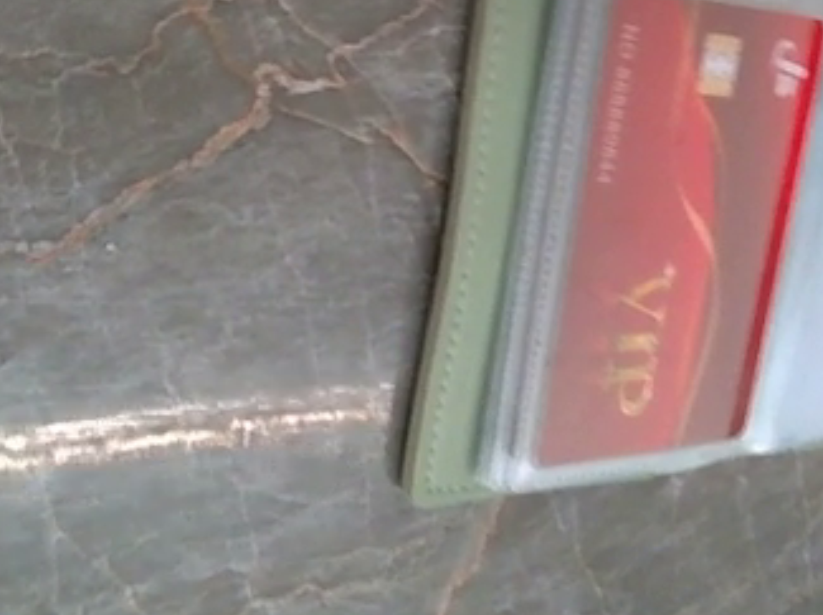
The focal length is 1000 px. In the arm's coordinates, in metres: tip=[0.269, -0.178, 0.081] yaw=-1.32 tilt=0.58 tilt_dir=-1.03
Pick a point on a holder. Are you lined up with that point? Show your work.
Holder: at (467, 229)
Spot straight below the gripper: (188, 322)
Error right in the image ~ 0.046 m
Error up in the image ~ 0.008 m
Image right, in the arm's axes = (cos(yaw), sin(yaw)) = (cos(-1.32), sin(-1.32)) = (0.248, -0.969)
Image up, in the arm's axes = (-sin(yaw), cos(yaw)) = (0.969, 0.248)
Move = error right * image right + error up * image up = 0.046 * (0.248, -0.969) + 0.008 * (0.969, 0.248) = (0.019, -0.043) m
Target = tip + move = (0.269, -0.178) + (0.019, -0.043) = (0.288, -0.221) m
Length of the move = sqrt(0.019**2 + (-0.043)**2) = 0.047 m
Lined up (within 0.02 m)? 0.047 >= 0.02, so no
